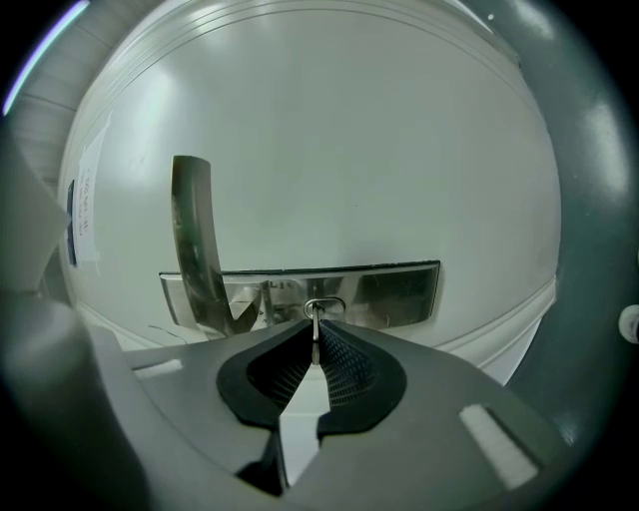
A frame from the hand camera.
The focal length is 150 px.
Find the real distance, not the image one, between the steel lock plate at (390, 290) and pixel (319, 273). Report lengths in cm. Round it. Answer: about 8 centimetres
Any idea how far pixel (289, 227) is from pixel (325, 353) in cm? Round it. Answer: about 10 centimetres
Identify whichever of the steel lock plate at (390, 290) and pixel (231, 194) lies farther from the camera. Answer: the steel lock plate at (390, 290)
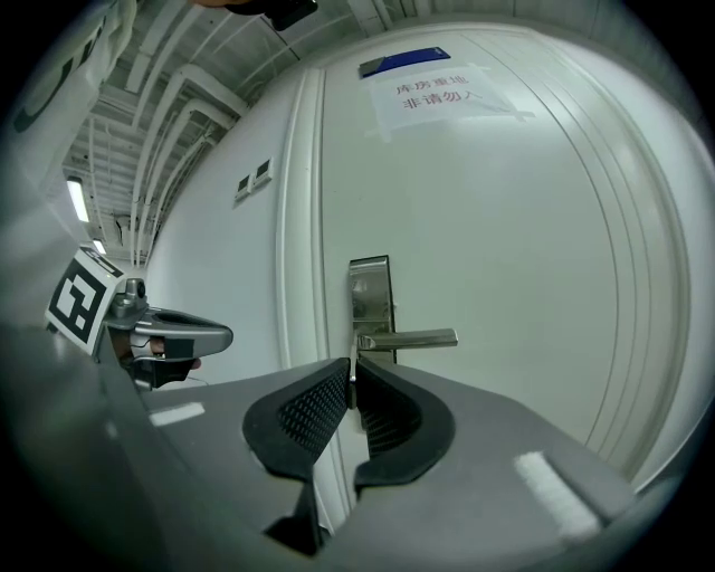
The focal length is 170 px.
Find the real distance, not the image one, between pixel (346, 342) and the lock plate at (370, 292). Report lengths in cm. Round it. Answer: about 10 centimetres
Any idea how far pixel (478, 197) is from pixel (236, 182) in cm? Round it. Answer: about 76 centimetres
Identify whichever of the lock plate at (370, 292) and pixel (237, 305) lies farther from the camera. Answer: pixel (237, 305)
